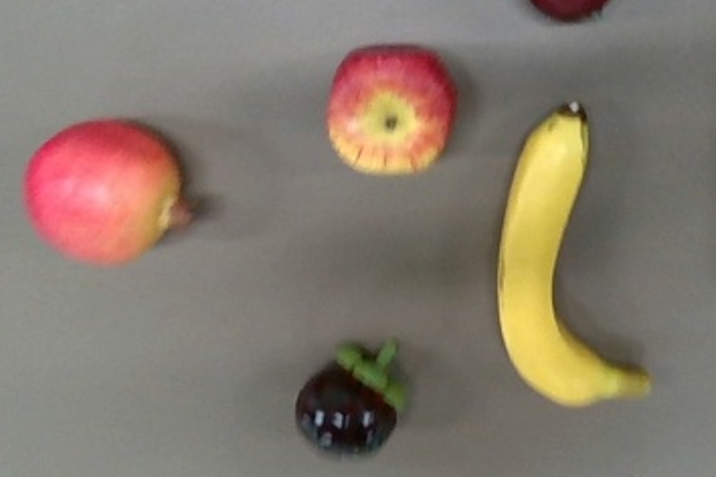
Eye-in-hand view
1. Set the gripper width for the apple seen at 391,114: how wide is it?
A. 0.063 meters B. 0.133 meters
A
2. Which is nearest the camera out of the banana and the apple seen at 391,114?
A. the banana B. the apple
B
